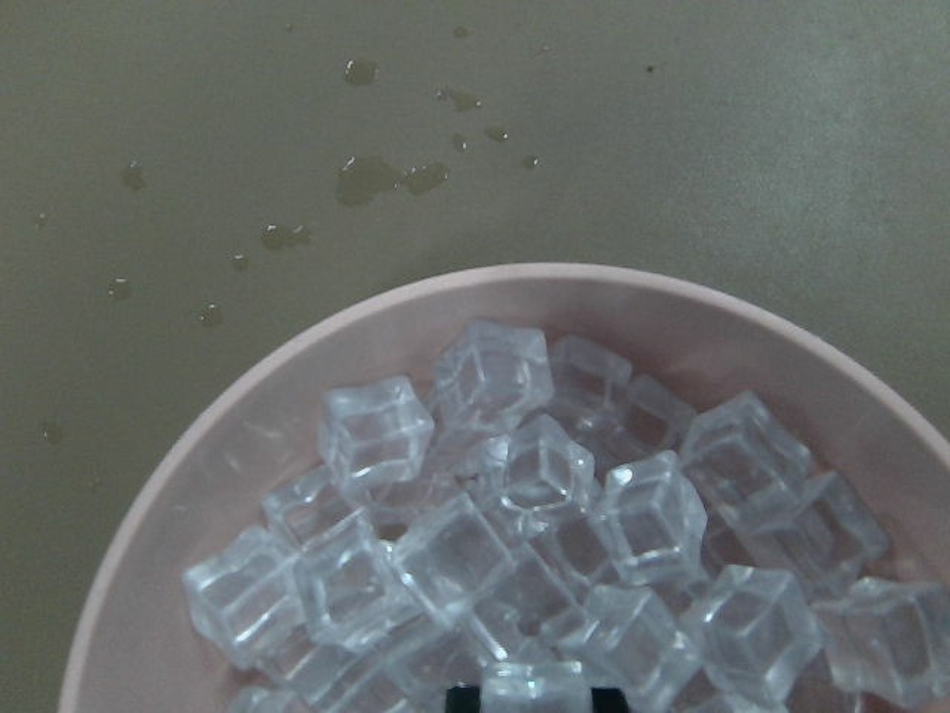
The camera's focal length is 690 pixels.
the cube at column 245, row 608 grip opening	3.0cm
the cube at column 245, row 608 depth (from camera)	17.2cm
